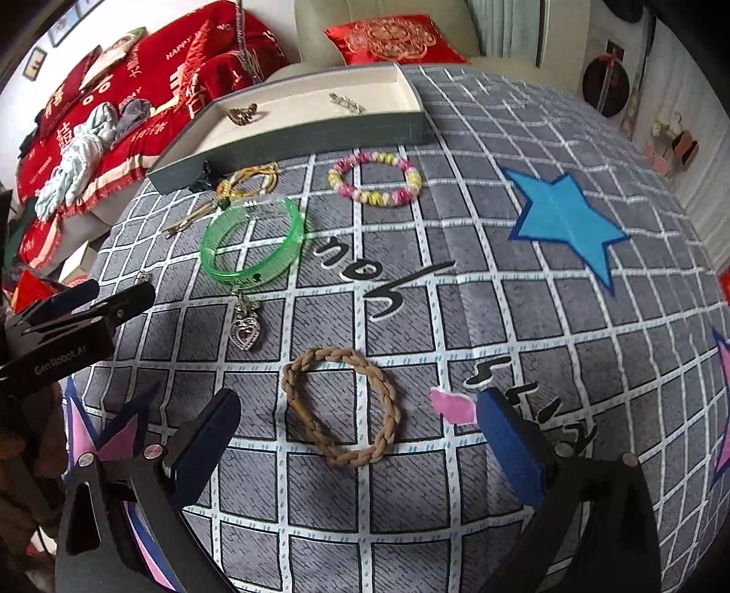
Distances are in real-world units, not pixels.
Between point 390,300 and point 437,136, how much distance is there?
185mm

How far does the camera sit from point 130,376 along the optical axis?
14.8cm

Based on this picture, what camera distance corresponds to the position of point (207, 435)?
0.256 feet

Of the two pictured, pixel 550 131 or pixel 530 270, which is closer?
pixel 530 270

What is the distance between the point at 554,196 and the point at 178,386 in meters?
0.305

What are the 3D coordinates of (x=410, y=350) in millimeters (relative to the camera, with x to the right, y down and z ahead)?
(26, 19, 135)

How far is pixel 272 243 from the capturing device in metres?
0.180

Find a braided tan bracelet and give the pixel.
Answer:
[342,406]

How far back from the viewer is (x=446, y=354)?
0.132 m

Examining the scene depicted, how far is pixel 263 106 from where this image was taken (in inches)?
12.40

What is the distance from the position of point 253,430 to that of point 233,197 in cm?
17.6

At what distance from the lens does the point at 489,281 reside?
0.480ft

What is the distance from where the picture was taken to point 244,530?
0.100m

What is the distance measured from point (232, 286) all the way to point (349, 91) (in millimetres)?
320

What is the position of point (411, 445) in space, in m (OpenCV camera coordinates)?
(0.024, 0.060, 0.114)

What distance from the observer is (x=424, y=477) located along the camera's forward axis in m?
0.106

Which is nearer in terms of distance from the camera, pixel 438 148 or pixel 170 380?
pixel 170 380

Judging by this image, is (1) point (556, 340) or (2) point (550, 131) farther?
(2) point (550, 131)
